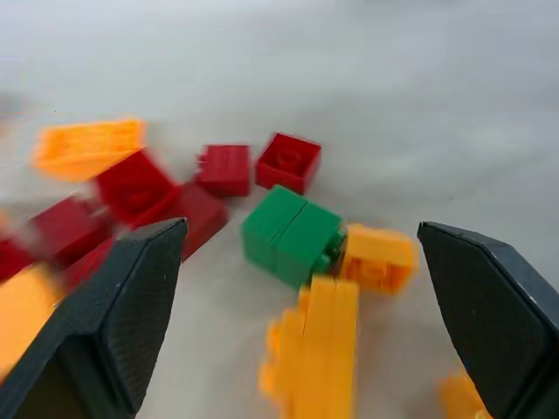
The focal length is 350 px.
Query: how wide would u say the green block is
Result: approximately 2.5 cm
